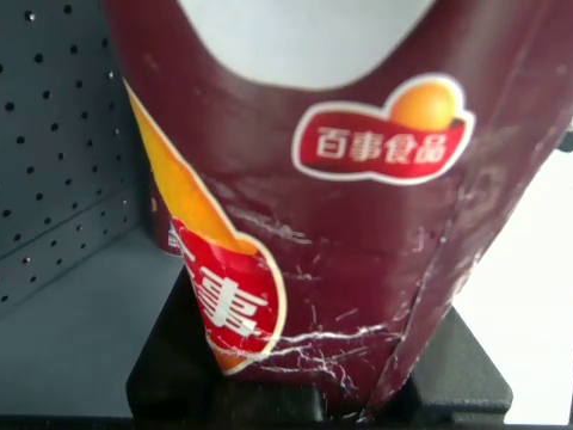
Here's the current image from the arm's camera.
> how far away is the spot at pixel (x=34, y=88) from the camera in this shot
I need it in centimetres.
25.3 cm
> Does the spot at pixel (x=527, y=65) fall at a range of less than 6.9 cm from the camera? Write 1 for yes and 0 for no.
1
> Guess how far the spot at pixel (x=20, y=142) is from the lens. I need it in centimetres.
26.3 cm
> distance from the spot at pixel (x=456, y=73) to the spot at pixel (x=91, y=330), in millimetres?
341 mm
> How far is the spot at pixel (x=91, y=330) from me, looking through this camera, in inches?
12.1 in
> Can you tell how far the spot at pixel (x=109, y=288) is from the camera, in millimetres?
340 mm
